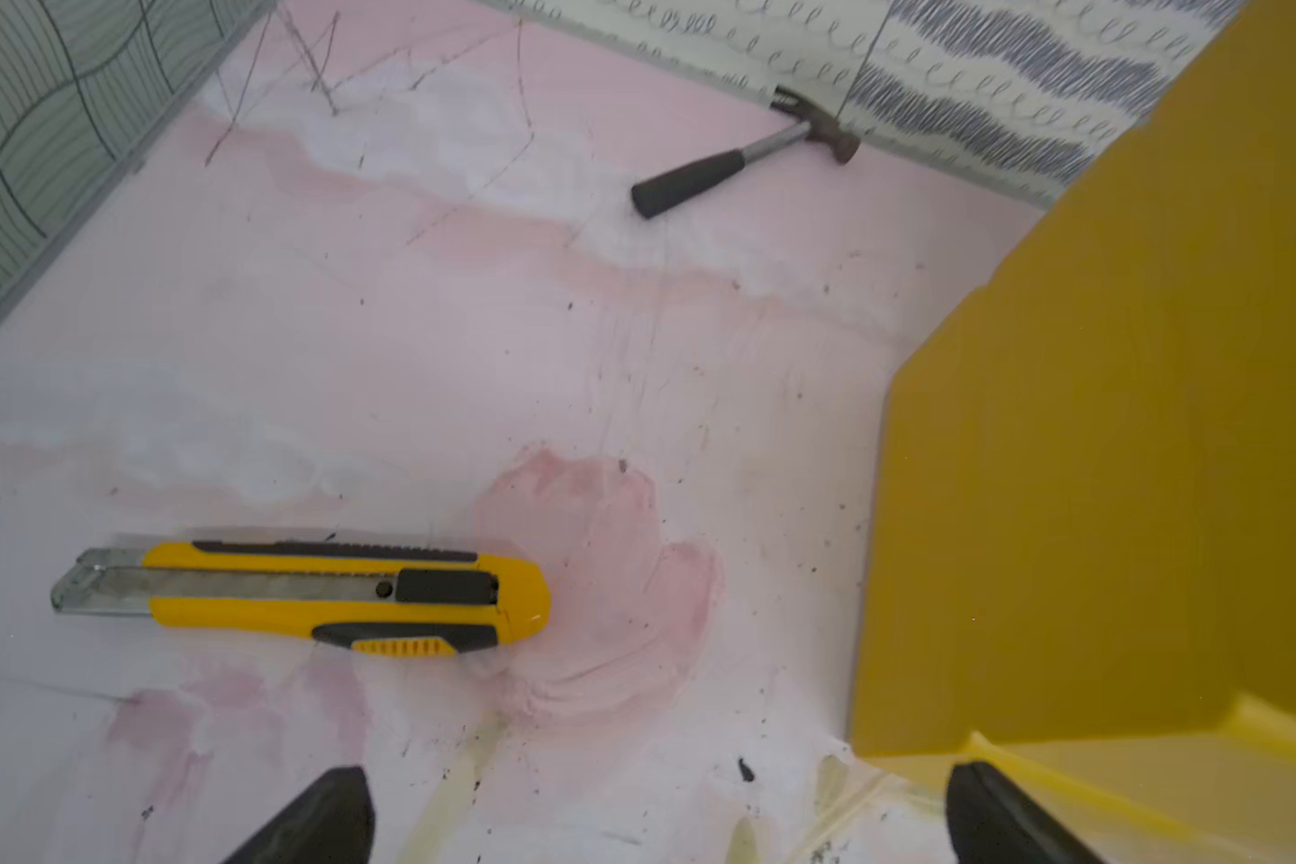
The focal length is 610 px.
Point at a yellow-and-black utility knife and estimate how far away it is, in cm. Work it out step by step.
Position in the image: (312, 595)
Edges: (74, 563), (549, 616)
Size in the image = √((549 − 74)² + (616 − 563)²) = 478 px
Physical size ≈ 16.3 cm
Depth = focal length × physical size / size in the image = 610 × 16.3 / 478 = 20.8 cm
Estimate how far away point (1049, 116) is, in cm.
40.6
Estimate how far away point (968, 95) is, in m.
0.405
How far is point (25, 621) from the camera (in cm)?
20.9
